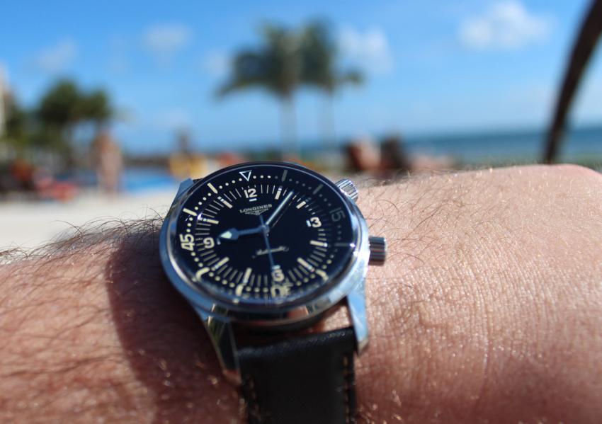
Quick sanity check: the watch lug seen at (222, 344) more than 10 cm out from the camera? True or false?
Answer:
True
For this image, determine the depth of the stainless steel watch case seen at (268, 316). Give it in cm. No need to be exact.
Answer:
16
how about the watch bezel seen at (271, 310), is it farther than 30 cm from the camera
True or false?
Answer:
False
